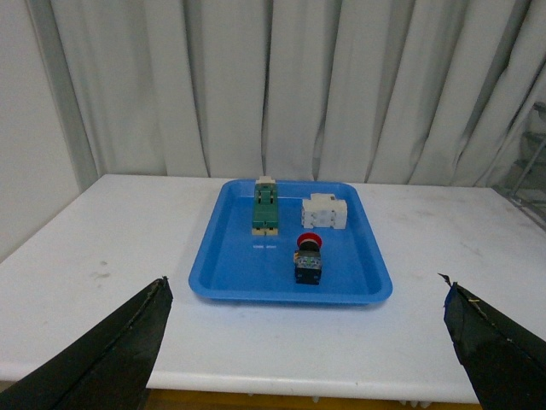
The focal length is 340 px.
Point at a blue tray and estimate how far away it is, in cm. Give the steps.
Pixel: (240, 265)
Edge pixels: (203, 239), (377, 244)
Apparent span = √((377 − 203)² + (244 − 239)²) = 174 px
Physical span ≈ 25.8 cm
Distance from the camera = focal length × physical span / apparent span = 340 × 25.8 / 174 = 50.4 cm
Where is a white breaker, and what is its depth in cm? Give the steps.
Pixel: (322, 211)
Edge pixels: (302, 210), (346, 210)
Apparent span = 346 − 302 = 44 px
Physical span ≈ 7.5 cm
Distance from the camera = focal length × physical span / apparent span = 340 × 7.5 / 44 = 58.0 cm
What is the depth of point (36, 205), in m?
0.58
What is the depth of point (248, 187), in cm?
68.3
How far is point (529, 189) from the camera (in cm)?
69.5
